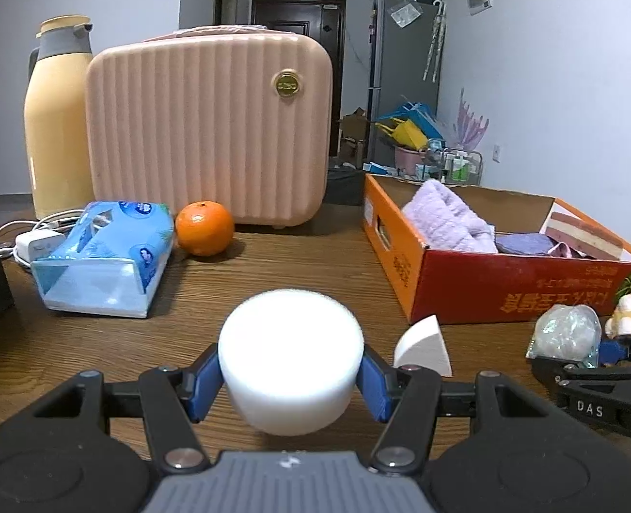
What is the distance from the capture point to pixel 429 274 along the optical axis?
26.7 centimetres

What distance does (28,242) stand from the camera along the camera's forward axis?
0.298 m

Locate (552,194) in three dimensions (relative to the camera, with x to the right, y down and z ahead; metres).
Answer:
(0.945, -0.249, 1.206)

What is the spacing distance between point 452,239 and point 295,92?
0.224 m

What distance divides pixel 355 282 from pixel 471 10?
2.402 metres

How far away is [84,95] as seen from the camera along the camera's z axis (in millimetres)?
382

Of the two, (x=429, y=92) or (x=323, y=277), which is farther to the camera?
(x=429, y=92)

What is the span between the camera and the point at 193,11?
226.6cm

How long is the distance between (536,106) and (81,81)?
163.4cm

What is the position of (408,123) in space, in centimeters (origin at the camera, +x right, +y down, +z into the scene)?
(68.2, -95.8, 245.4)

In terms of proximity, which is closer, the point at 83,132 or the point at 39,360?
the point at 39,360

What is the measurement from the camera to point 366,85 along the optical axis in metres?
4.265

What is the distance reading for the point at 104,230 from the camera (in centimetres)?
27.4

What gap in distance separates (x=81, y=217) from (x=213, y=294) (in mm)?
154

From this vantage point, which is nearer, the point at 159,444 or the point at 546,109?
the point at 159,444

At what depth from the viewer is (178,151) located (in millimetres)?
388

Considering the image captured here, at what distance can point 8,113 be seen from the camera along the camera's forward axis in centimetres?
226.2

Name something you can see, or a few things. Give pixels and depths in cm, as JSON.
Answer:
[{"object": "pink ribbed case", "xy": [206, 129], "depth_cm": 37.7}, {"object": "orange", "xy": [205, 228], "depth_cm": 35.2}, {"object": "blue tissue pack", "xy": [109, 255], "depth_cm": 24.6}, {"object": "wooden table", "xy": [245, 269], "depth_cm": 35.5}, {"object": "yellow thermos jug", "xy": [54, 119], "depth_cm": 37.4}, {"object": "white foam cylinder", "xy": [291, 361], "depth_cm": 12.2}]
